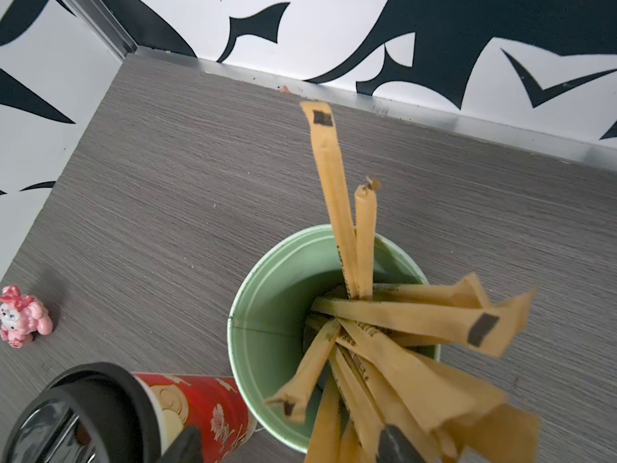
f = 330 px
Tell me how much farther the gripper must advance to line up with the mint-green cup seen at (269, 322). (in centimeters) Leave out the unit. 10.4
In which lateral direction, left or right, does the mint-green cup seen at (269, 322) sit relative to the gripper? left
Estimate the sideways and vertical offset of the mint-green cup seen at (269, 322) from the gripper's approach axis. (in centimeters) left by 1.8, down by 4.1
